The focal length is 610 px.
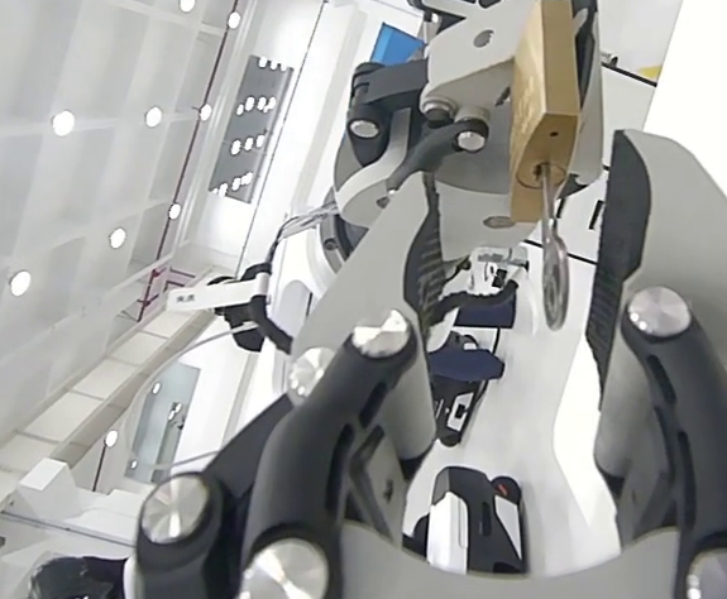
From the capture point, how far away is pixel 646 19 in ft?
8.029

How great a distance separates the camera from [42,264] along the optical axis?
5.497 m

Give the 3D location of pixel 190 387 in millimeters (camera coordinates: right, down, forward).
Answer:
(-1725, 831, 6828)

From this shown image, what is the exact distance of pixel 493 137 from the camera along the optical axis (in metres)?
0.173

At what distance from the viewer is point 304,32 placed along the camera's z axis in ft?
20.733

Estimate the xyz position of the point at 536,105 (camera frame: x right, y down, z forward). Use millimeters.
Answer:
(38, -43, 124)

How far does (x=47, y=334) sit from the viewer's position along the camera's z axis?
5916 millimetres

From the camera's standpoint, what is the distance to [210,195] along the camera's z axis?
6935mm

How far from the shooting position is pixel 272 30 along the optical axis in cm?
635.2

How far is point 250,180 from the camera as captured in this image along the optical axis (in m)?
6.847

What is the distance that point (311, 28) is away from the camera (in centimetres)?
632.0
